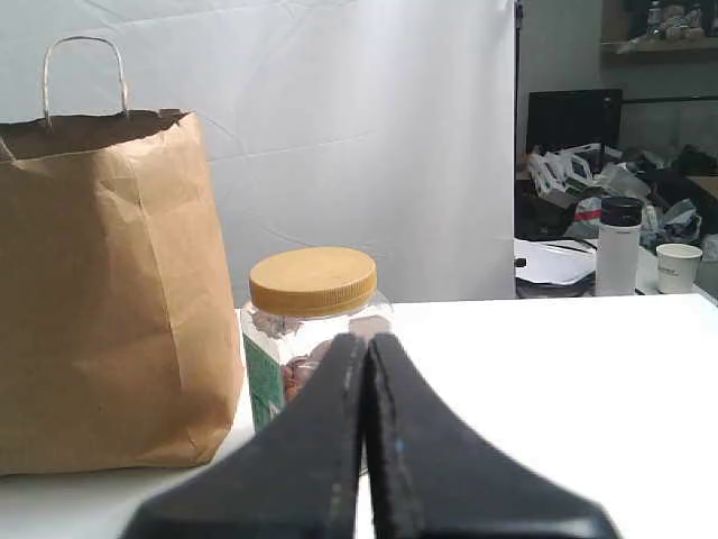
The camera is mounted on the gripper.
Give an estimate of the distance between the bag located at [107, 286] and pixel [498, 420]. Reply in plain English. -> It comes to 34.1cm.
Give an estimate of the distance between pixel [377, 394] and pixel [534, 487]. Reply in plain English. -> It comes to 3.6cm.
Give an estimate of the distance between pixel [609, 355] and pixel [471, 246]. Reply in plain English. -> It comes to 43.3cm.
Give an estimate of the distance between pixel [152, 418] and pixel [471, 227]. Reply in plain English. -> It comes to 68.9cm.
